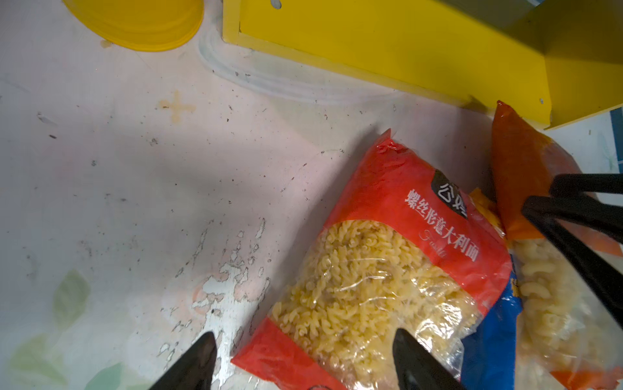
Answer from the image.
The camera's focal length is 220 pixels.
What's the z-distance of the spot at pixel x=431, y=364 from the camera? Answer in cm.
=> Somewhere near 7.2 cm.
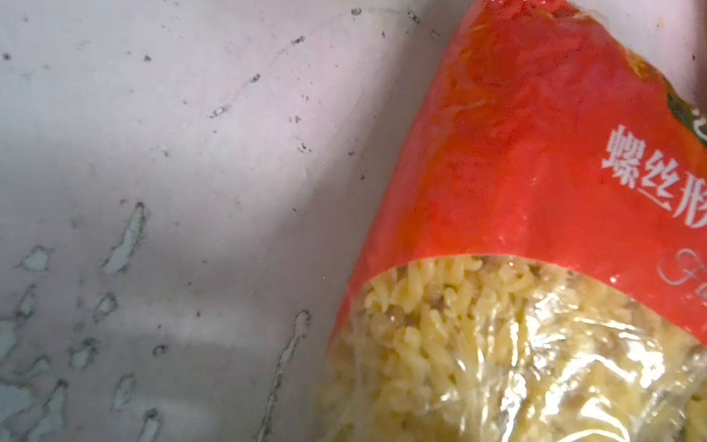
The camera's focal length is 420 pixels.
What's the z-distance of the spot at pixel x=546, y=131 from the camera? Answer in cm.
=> Somewhere near 8.9 cm.
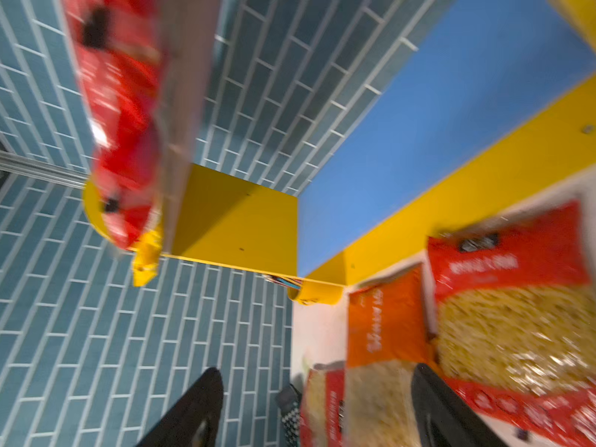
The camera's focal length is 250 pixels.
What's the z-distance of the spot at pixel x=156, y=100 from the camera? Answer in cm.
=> Somewhere near 13.8 cm.
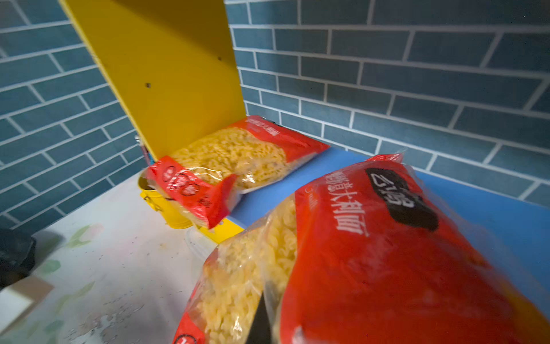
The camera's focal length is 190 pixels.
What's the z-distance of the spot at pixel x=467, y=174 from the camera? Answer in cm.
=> Somewhere near 32.8 cm.
